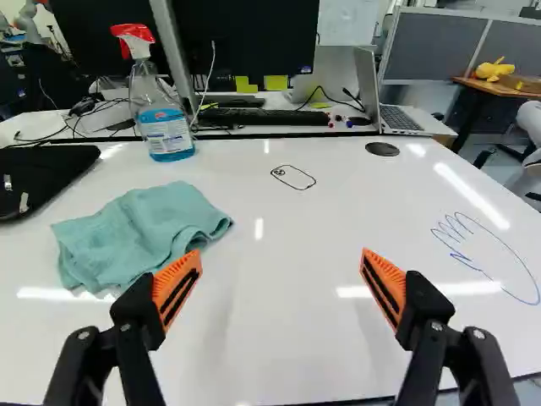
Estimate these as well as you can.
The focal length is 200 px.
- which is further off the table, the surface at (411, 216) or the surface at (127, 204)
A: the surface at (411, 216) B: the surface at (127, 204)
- B
